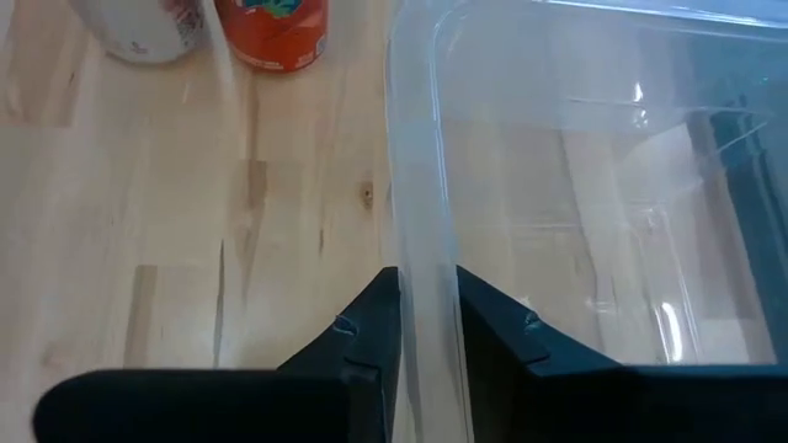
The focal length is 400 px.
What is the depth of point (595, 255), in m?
0.268
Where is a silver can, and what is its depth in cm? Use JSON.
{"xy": [149, 31], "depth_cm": 21.9}
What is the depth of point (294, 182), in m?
0.245
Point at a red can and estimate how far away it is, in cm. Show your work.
Location: (275, 28)
Edge pixels: (225, 36), (325, 36)
Span in pixels = 325 - 225 = 100 px
Real span ≈ 5.8 cm
Depth = focal length × real span / span in pixels = 400 × 5.8 / 100 = 23.2 cm
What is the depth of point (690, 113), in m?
0.310
